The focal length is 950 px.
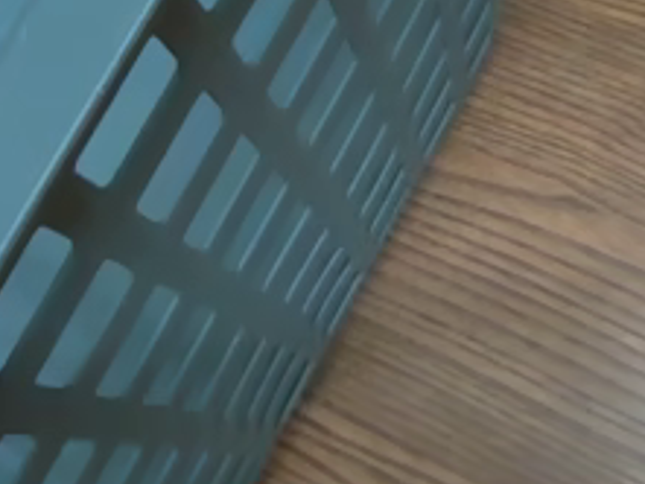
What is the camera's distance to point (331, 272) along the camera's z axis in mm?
324

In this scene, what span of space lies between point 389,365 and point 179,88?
0.22 meters

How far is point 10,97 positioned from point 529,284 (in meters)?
0.26

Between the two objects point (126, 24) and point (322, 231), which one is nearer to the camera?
point (126, 24)

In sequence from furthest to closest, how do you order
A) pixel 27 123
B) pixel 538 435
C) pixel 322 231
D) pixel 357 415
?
1. pixel 357 415
2. pixel 538 435
3. pixel 322 231
4. pixel 27 123

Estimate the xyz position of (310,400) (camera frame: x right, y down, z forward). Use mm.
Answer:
(-3, 65, 389)

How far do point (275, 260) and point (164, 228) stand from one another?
0.07 metres

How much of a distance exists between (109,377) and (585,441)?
0.684ft

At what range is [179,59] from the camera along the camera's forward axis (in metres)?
0.18

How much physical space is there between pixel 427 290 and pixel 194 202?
0.20 metres

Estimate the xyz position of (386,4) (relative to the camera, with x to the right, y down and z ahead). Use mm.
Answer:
(17, -61, 249)

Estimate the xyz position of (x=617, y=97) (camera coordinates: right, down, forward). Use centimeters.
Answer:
(12.3, -6.1, 38.5)

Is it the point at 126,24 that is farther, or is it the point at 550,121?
the point at 550,121

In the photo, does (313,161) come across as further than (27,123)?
Yes

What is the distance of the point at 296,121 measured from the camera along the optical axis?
235 millimetres

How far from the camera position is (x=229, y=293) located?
0.25m

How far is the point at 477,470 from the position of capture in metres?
0.36

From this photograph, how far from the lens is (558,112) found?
1.283ft

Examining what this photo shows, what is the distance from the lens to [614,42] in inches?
15.43

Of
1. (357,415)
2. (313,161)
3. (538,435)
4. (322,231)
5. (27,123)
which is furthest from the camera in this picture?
(357,415)

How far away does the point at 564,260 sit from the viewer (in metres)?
0.37

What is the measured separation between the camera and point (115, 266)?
0.20 metres

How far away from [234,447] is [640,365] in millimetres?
158
